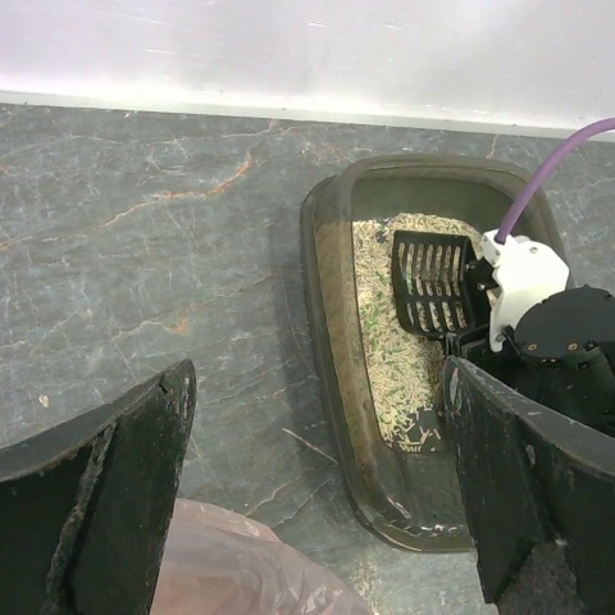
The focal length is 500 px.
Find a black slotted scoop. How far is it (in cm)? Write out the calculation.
Pixel: (438, 301)
Edge pixels: (431, 233), (447, 334)
Span in the image = √((447 − 431)² + (334 − 233)²) = 102 px
True span ≈ 10.4 cm
Distance from the camera = focal length × true span ÷ span in the image = 500 × 10.4 ÷ 102 = 51.0 cm
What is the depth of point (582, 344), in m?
0.253
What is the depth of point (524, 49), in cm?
60.6
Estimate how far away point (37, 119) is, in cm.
52.7
